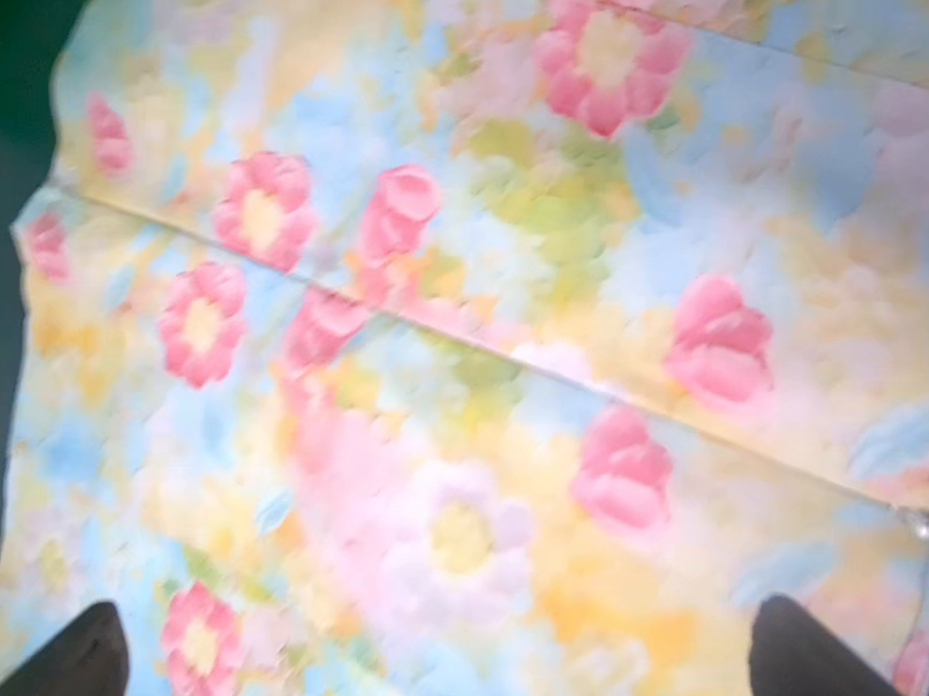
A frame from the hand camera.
In the gripper's frame, the floral cloth at <608, 75> sits relative to its pointing line, up or down, at 5.4 cm up.
To bring the tool in line with the floral cloth at <608, 75>, nudge it right.
In the pointing direction, the distance still to close between the jaws and the floral cloth at <608, 75> is 14.6 cm.
